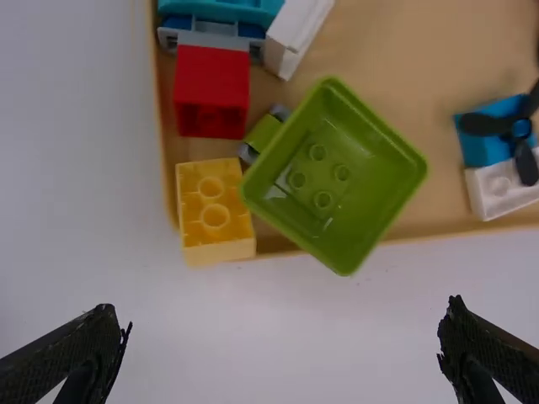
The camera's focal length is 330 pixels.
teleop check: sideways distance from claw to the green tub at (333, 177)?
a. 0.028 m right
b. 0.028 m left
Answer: a.
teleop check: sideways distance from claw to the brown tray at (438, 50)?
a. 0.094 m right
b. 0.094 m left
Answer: a.
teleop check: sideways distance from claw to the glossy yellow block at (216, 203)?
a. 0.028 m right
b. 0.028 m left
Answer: b.
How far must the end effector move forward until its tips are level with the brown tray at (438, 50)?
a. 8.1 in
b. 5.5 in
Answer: b.
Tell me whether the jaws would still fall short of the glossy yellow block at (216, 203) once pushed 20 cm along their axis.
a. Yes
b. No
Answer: b.
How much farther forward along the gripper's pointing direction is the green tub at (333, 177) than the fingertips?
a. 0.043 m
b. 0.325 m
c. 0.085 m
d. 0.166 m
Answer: c.
